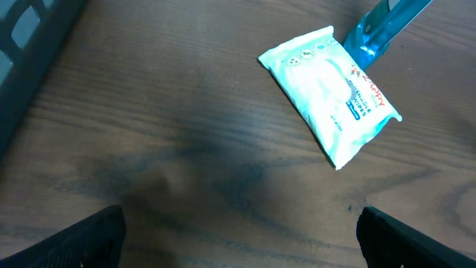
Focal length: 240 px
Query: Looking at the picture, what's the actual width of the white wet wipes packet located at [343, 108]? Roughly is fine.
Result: Close to 6 centimeters.
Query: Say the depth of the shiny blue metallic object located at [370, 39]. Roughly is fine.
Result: The depth is 24 centimeters.
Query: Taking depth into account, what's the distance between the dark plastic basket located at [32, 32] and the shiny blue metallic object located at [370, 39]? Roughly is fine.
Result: Best guess: 28 centimeters.
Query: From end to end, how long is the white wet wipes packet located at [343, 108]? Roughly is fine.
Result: I'd guess 12 centimeters.
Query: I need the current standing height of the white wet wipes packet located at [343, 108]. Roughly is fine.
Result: I'd say 4 centimeters.
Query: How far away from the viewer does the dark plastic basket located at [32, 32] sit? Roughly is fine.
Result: 16 centimeters from the camera.
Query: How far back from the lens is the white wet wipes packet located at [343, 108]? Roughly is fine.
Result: Roughly 20 centimeters from the viewpoint.
